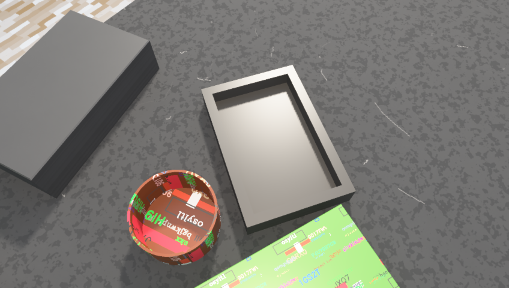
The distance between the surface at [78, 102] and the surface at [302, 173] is 18 cm.
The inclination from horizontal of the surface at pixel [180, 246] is 0 degrees.
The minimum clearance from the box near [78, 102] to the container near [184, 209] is 6 cm.
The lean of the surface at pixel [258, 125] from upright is 90 degrees.
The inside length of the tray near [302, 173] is 11 cm.
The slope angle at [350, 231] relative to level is 0 degrees.
